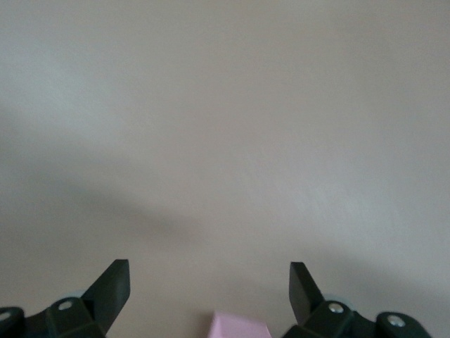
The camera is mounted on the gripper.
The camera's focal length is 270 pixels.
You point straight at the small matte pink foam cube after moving 0.03 m right and 0.14 m down.
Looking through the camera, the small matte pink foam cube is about 0.33 m away.
